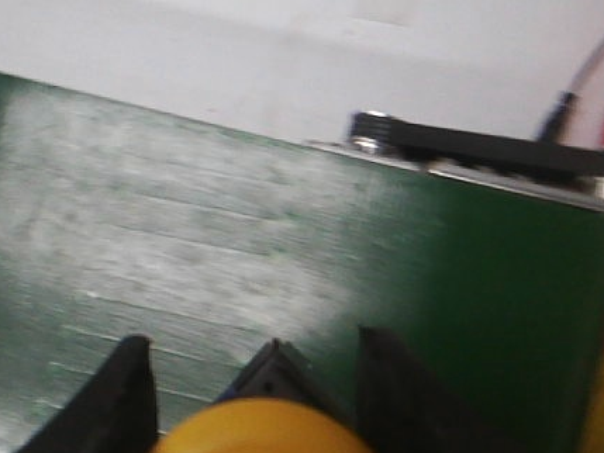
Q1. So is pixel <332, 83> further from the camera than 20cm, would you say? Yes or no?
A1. Yes

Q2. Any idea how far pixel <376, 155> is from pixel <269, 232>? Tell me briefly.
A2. A straight line from pixel <376, 155> to pixel <269, 232> would be 5.2cm long.

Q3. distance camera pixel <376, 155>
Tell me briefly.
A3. Along the camera's viewing axis, pixel <376, 155> is 27.6cm out.

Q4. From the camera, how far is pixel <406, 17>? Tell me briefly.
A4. Along the camera's viewing axis, pixel <406, 17> is 35.4cm out.

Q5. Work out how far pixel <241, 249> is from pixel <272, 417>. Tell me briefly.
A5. The straight-line distance between pixel <241, 249> and pixel <272, 417> is 18.2cm.

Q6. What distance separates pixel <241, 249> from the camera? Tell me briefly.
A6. Pixel <241, 249> sits 27.2cm from the camera.

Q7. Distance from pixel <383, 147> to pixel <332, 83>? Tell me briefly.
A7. From pixel <332, 83> to pixel <383, 147> it is 7.3cm.

